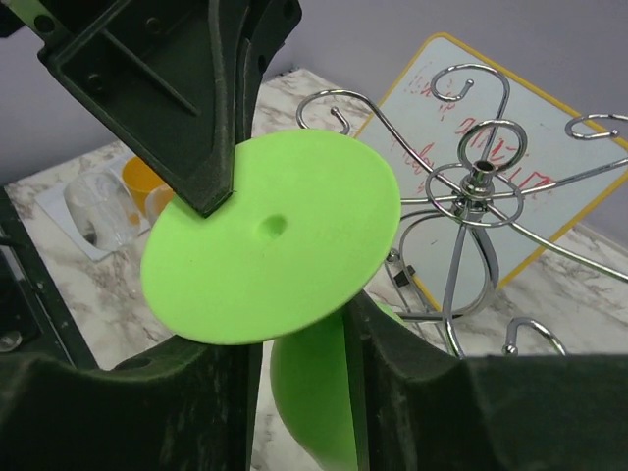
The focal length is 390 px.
Question: What's the z-distance of point (166, 78) from the camera? (Unit: meters) Leave out the unit.
Answer: 0.136

Question: Please report the distance between the lens and point (242, 269). (Unit: meters) Leave out the unit.
Answer: 0.099

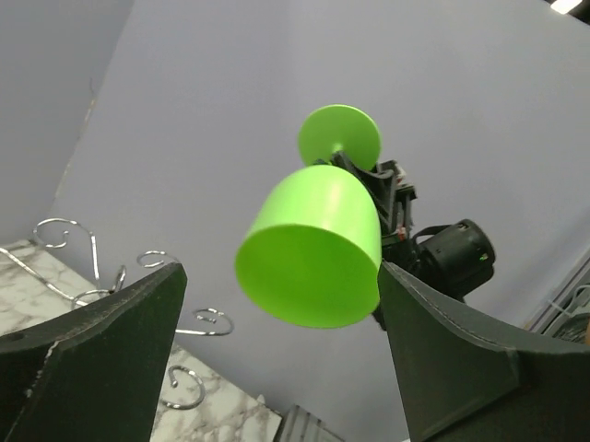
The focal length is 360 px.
Question: What's the z-distance of point (537, 75) from the camera? (Unit: meters) Leave out the unit.
Answer: 0.615

Question: Please report the distance between the lens and point (215, 110). (Unit: meters) Leave out the unit.
Answer: 0.748

